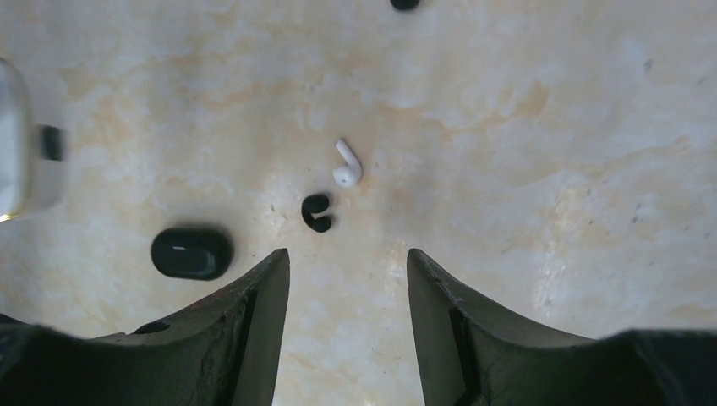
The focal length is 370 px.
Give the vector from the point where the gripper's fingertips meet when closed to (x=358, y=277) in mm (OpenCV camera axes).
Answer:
(4, 29, 107)

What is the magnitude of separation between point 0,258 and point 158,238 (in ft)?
0.733

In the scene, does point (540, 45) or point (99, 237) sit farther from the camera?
point (99, 237)

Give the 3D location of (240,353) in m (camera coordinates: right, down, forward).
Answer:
(-0.026, 0.033, 0.080)

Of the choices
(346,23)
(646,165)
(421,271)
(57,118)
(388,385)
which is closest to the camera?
(421,271)

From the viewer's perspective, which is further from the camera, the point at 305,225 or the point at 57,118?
the point at 57,118

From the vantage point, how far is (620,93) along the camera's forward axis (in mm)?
199

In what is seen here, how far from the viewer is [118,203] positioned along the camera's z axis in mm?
307

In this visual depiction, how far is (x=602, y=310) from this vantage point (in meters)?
0.216

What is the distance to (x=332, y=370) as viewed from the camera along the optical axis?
27.3cm

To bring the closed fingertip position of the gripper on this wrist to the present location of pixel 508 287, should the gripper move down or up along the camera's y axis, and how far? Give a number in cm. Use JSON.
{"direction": "down", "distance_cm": 3.1}

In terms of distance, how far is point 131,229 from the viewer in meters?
0.307

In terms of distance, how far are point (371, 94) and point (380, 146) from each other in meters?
0.034

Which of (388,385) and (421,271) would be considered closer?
(421,271)

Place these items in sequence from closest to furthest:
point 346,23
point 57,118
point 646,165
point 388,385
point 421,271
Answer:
point 421,271
point 646,165
point 346,23
point 388,385
point 57,118

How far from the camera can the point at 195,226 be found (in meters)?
0.289

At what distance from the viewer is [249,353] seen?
0.087 meters

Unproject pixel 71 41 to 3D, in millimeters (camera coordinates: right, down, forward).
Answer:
(-237, -135, 297)

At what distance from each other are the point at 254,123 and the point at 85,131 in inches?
6.41

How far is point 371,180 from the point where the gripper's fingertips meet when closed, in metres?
0.103

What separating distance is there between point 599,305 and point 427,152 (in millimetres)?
138

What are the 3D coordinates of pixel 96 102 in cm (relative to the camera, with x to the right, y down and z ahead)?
(-21.7, -8.5, 29.9)

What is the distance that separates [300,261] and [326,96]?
0.118m

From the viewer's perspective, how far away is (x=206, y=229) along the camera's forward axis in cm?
27.7

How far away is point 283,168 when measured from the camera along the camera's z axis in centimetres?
26.0

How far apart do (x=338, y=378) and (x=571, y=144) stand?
223mm

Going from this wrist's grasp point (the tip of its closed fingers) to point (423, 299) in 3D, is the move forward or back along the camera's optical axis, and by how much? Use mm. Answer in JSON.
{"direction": "back", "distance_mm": 36}
